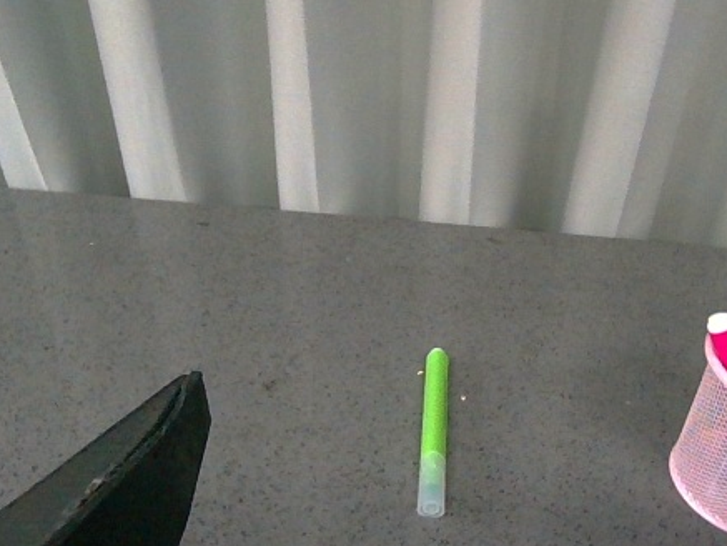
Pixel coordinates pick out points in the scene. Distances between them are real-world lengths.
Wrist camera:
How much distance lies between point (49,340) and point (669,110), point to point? approx. 55.1 centimeters
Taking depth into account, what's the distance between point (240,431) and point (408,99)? approx. 36.1 centimeters
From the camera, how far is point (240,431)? approx. 43.3 centimeters
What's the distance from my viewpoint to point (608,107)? approx. 58.1 centimeters
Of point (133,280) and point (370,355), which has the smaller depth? point (370,355)
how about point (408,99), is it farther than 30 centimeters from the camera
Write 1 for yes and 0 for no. 1
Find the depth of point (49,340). approx. 51.3 centimeters
